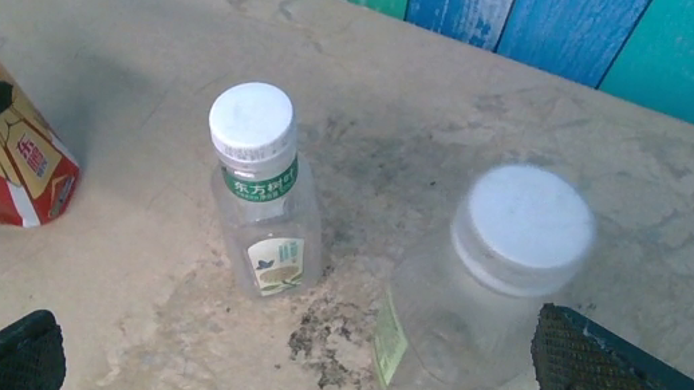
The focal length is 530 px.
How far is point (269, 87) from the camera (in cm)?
25.0
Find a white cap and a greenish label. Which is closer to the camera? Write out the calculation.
White cap: pixel (524, 227), depth ≈ 15.8 cm
Greenish label: pixel (273, 188), depth ≈ 26.0 cm
Comparison: 15.8 < 26.0
Closer: white cap
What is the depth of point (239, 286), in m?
0.351
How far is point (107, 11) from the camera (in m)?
0.543
